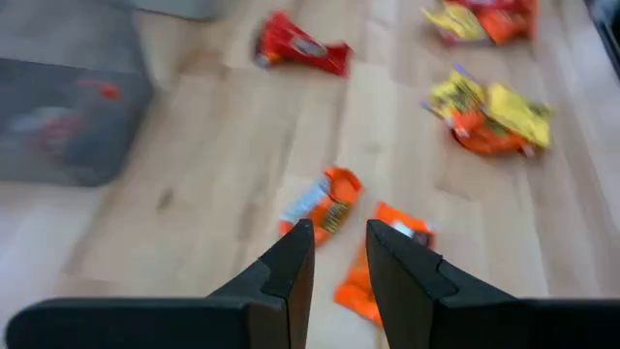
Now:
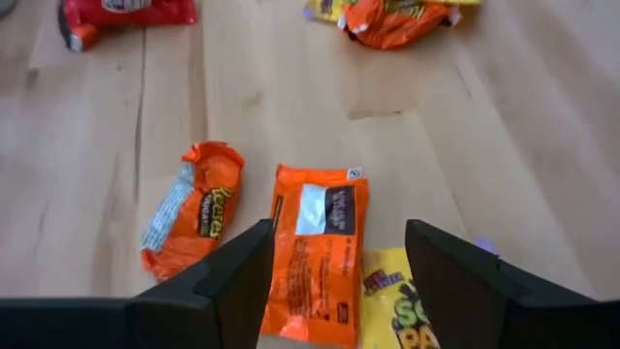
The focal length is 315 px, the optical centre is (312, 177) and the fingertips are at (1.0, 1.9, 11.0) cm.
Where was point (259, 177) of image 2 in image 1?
[364, 204]
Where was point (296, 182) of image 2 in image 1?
[391, 217]
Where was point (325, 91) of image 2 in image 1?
[423, 163]
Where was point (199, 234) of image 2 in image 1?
[322, 226]
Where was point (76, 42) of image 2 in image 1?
[263, 60]
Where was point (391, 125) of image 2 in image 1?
[461, 204]
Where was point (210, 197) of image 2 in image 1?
[336, 204]
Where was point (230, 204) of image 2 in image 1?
[345, 213]
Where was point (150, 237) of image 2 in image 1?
[290, 214]
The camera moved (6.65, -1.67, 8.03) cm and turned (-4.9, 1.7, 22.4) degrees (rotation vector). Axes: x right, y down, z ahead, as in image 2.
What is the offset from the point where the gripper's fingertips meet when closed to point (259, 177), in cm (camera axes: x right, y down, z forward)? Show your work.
Match in image 1: (364, 204)
Lens distortion: small
Corrected for the turn = (364, 204) rotated by (4.9, -1.7, -22.4) degrees = (356, 158)
Disparity in x = 356 - 259 = 97 px
Pixels from centre = 356 - 312 = 44 px
Depth = (focal length * move right - pixels from centre * move ahead) / disparity = (315 * 6.65 - 44 * 8.03) / 97 = (2094.75 - 353.32) / 97 = 1741.43 / 97 = 18.0 cm
Right of the camera = (x - centre x) * depth / focal length = (259 - 312) * 18.0 / 315 = -3.0 cm
Down from the camera = (y - centre y) * depth / focal length = (177 - 177) * 18.0 / 315 = 0.0 cm
From the fingertips = (right, down, depth) - fingertips = (-3.0, 0.0, 18.0) - (1.0, 1.9, 11.0) = (-4.0, -1.9, 7.0) cm
Would the fingertips close on that exact spot? no
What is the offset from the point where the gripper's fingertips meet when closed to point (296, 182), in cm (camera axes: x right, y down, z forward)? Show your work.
Match in image 1: (391, 217)
Lens distortion: small
Corrected for the turn = (391, 217) rotated by (4.9, -1.7, -22.4) degrees = (385, 159)
Disparity in x = 385 - 296 = 89 px
Pixels from centre = 385 - 312 = 73 px
Depth = (focal length * move right - pixels from centre * move ahead) / disparity = (315 * 6.65 - 73 * 8.03) / 89 = (2094.75 - 586.19) / 89 = 1508.56 / 89 = 17.0 cm
Right of the camera = (x - centre x) * depth / focal length = (296 - 312) * 17.0 / 315 = -0.9 cm
Down from the camera = (y - centre y) * depth / focal length = (182 - 177) * 17.0 / 315 = 0.3 cm
From the fingertips = (right, down, depth) - fingertips = (-0.9, 0.3, 17.0) - (1.0, 1.9, 11.0) = (-1.9, -1.6, 6.0) cm
Would the fingertips close on that exact spot? no
